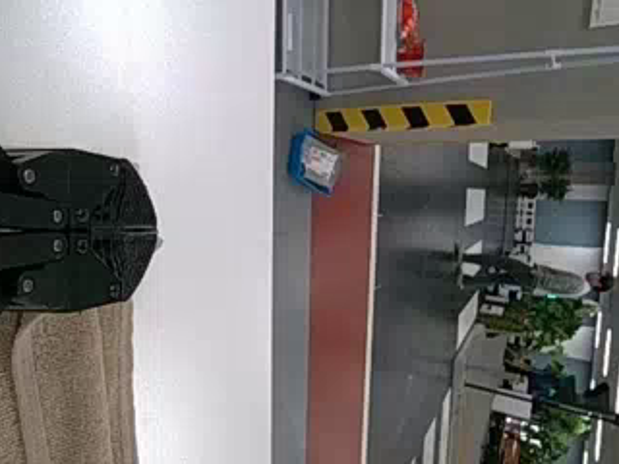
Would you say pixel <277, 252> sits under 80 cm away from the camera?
No
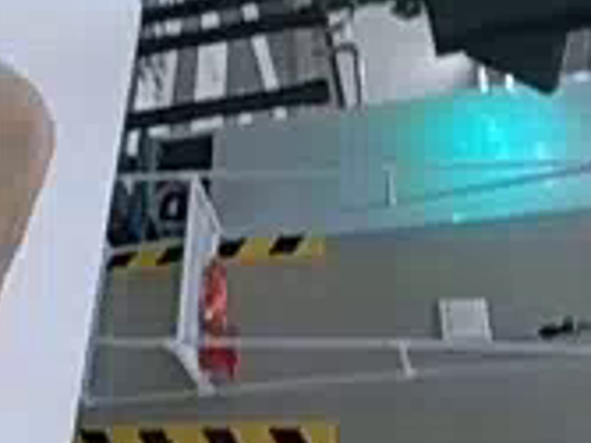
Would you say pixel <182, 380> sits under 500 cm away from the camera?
Yes
